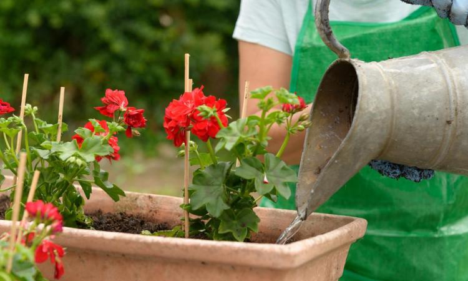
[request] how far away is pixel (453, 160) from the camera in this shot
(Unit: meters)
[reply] 1.5 metres
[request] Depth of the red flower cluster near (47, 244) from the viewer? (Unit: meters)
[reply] 1.4 metres
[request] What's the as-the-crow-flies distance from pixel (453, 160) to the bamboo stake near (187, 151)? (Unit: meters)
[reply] 0.4 metres
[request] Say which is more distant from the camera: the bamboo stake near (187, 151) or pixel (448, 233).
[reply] pixel (448, 233)
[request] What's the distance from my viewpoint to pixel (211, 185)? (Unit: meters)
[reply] 1.6 metres
